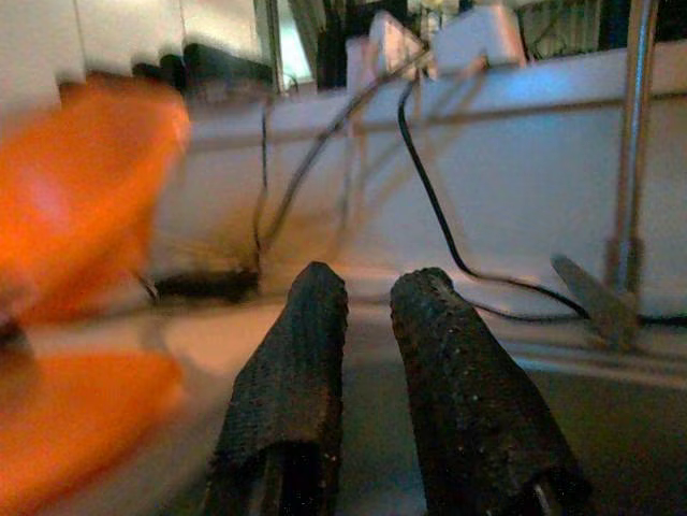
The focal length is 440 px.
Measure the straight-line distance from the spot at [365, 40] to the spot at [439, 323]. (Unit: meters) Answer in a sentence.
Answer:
Measured in 3D, the distance from the spot at [365, 40] to the spot at [439, 323] is 0.495 m.
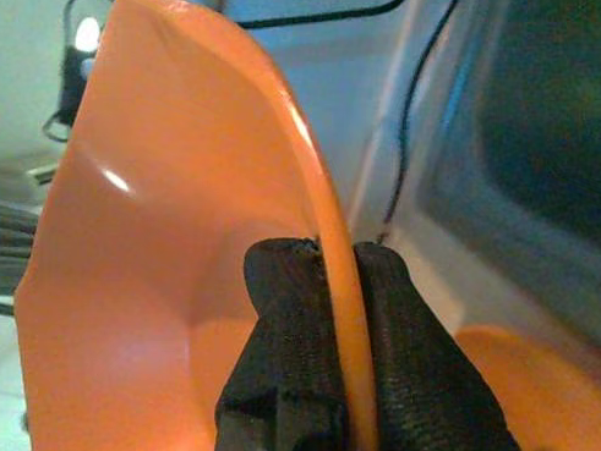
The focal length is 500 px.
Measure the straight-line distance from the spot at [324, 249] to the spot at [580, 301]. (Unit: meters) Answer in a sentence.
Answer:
Measured in 3D, the distance from the spot at [324, 249] to the spot at [580, 301] is 0.172 m.
